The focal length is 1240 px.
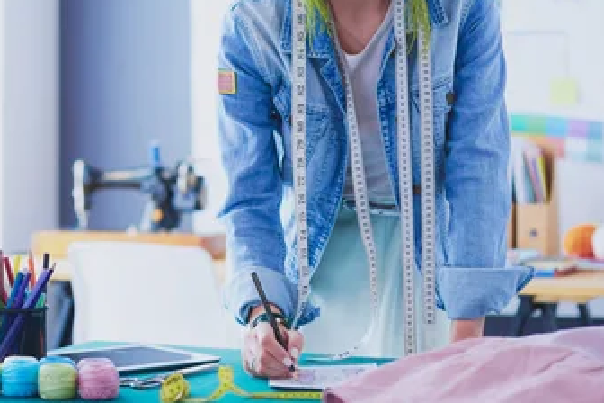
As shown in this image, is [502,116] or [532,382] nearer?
[532,382]

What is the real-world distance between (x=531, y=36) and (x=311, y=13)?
250cm

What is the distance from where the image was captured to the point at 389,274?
212 centimetres

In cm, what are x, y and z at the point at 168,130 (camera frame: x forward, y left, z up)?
(479, 52, 28)

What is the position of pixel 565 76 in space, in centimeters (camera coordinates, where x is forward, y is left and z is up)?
(432, -90, 43)

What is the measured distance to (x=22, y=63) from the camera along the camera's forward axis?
4607 millimetres

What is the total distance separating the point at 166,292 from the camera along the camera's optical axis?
3.20 meters

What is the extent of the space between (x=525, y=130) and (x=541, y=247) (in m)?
0.61

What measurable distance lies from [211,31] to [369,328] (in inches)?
108

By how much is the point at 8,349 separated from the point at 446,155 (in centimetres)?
78

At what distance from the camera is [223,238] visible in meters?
3.91

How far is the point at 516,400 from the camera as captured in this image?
133 centimetres

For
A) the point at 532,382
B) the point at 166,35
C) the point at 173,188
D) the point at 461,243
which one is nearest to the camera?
the point at 532,382

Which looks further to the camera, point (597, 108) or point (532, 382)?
point (597, 108)

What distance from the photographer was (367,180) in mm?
2073

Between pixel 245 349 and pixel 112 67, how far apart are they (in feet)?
10.8

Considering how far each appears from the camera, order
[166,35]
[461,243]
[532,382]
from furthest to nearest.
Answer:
[166,35] → [461,243] → [532,382]

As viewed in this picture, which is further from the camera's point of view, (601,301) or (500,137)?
(601,301)

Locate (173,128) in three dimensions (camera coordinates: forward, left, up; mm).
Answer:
(4787, 497, 282)

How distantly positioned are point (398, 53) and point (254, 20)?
234 mm

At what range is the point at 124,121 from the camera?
4.85 m

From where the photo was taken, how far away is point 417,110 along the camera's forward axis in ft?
6.59

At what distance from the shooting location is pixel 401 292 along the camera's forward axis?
2125 millimetres
